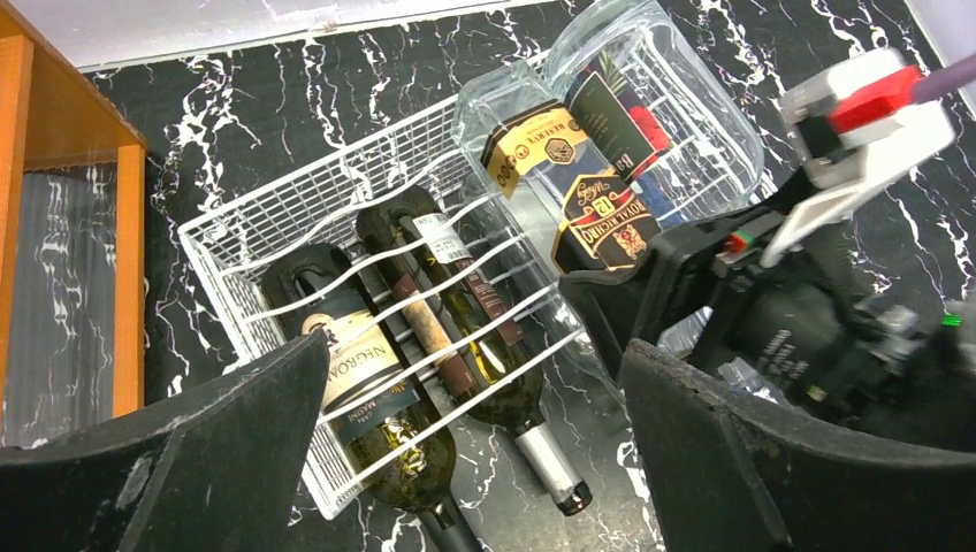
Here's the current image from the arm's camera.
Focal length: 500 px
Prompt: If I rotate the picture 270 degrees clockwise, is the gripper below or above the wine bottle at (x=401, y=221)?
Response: Above

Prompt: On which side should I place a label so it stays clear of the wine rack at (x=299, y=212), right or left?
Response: Right

